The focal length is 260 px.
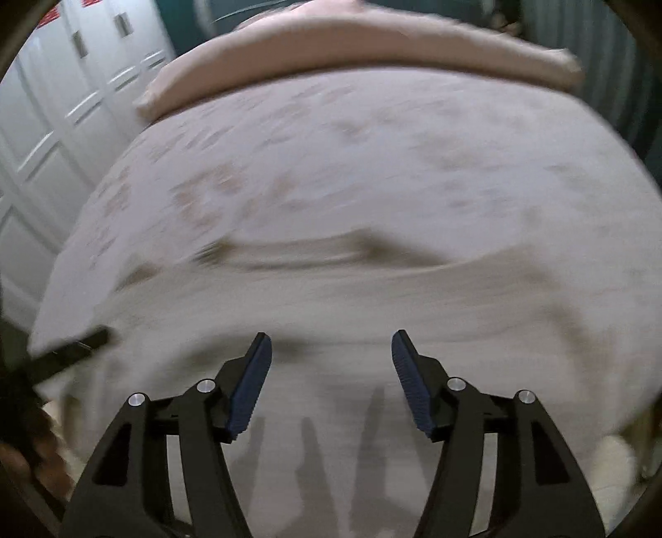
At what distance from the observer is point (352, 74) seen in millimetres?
516

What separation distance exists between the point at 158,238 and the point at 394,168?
325mm

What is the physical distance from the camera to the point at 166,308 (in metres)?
0.229

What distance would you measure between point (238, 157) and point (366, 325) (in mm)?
331

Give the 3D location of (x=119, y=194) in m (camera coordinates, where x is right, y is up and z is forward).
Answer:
(-0.461, 0.163, 0.394)

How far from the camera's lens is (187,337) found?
20.7 centimetres

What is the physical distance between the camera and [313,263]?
0.224 meters

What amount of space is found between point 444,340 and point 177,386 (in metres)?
0.236

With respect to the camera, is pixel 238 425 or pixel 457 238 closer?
pixel 238 425

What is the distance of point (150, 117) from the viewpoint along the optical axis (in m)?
0.610

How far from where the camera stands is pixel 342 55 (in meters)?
0.544

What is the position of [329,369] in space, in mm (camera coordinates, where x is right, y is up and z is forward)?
(-2, -73, 175)

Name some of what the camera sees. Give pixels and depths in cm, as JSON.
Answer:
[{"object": "sweater", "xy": [372, 323], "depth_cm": 18.8}, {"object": "bed", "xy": [372, 136], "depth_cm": 33.1}]

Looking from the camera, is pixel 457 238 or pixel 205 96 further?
pixel 205 96

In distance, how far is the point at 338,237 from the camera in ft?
0.774

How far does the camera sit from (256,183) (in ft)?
1.025

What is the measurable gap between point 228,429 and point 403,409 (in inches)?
5.33

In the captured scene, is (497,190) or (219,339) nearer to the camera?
(219,339)
